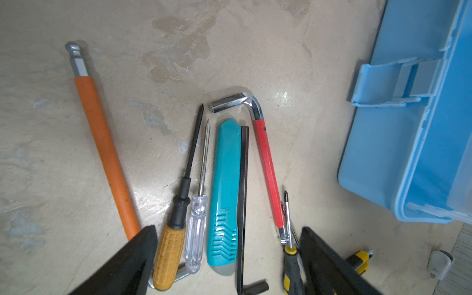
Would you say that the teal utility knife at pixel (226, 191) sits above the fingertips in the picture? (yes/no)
Yes

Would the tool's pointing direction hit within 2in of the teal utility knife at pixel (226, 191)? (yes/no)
Yes

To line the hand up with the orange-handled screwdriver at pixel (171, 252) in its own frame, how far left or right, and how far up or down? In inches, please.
Left 1.9in / down 2.4in

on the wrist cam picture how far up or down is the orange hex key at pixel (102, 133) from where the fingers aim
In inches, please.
Up 1.5in

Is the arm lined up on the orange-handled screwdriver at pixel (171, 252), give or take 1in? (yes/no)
No

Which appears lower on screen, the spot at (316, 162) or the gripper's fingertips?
The gripper's fingertips

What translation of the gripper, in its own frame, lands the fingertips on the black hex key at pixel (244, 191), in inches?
Right 0.8in / down 1.4in / forward 2.9in

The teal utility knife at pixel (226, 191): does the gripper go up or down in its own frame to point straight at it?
Down

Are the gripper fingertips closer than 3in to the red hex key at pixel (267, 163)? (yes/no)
No

